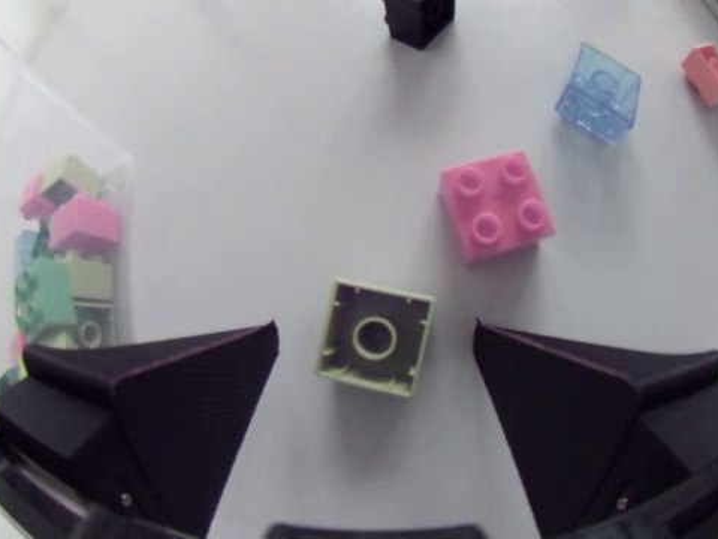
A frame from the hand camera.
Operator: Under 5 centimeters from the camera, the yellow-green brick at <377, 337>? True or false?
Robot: False
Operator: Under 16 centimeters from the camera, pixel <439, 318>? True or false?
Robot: True
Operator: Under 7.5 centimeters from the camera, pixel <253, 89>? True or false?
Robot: False
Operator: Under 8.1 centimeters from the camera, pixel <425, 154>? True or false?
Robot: False
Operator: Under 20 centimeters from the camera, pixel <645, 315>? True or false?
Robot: True
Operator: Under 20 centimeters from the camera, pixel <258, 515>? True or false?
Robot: True
